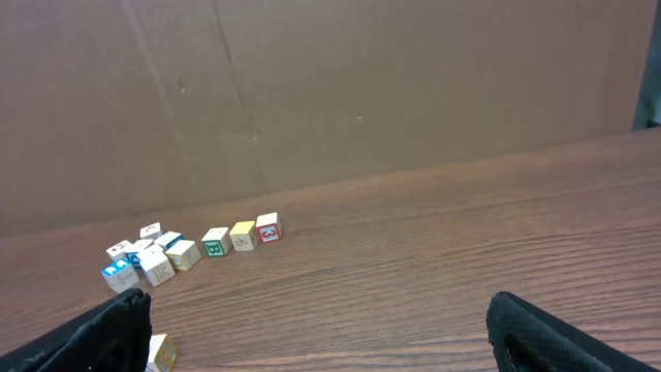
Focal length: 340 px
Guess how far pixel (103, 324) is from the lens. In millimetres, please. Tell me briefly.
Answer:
Depth: 72 mm.
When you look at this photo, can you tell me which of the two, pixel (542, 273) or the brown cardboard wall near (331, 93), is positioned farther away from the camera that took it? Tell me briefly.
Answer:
I'd go with the brown cardboard wall near (331, 93).
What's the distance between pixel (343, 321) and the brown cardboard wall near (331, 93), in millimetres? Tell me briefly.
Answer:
The distance is about 380 mm.
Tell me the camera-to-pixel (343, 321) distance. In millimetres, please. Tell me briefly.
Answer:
Pixel (343, 321) sits about 329 mm away.
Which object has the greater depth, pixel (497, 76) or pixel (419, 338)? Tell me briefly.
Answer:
Pixel (497, 76) is farther.
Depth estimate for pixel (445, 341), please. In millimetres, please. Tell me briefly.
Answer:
Its depth is about 286 mm.
